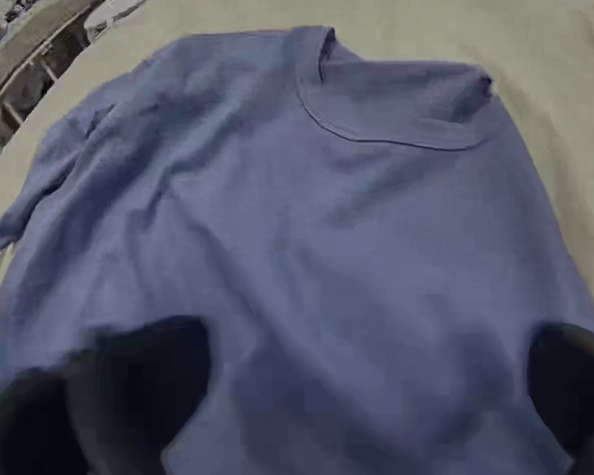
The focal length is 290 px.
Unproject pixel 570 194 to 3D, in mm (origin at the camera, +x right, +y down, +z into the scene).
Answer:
(156, -18, 112)

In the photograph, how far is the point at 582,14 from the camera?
0.589ft

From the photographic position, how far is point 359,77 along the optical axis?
0.172 m

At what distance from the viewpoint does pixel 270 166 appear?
157 mm

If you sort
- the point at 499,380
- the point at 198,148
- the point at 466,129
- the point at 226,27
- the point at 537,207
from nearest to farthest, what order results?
1. the point at 499,380
2. the point at 537,207
3. the point at 466,129
4. the point at 198,148
5. the point at 226,27

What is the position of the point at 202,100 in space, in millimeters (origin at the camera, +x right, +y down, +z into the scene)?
(-72, -92, 184)

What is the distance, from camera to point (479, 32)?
17.9 cm

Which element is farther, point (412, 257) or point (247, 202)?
point (247, 202)

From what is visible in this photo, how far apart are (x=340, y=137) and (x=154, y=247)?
12.3 cm

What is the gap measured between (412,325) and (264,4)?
0.336 m

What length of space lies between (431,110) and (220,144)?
0.134m

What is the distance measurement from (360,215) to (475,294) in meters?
0.066

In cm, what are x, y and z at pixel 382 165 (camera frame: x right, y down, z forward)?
(4.5, -3.8, 14.4)

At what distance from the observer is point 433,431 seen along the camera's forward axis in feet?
0.305

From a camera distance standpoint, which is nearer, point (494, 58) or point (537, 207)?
point (537, 207)

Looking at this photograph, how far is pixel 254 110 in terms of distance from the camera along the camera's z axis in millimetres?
176

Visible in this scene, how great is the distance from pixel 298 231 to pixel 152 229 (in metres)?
0.086

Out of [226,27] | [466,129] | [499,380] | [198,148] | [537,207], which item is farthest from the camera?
[226,27]

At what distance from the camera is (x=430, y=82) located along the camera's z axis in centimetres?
15.1

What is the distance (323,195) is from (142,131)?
0.140 metres

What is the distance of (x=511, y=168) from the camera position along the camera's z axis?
0.415 ft

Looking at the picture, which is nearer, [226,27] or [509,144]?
[509,144]

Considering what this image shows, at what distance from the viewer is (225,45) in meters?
0.201
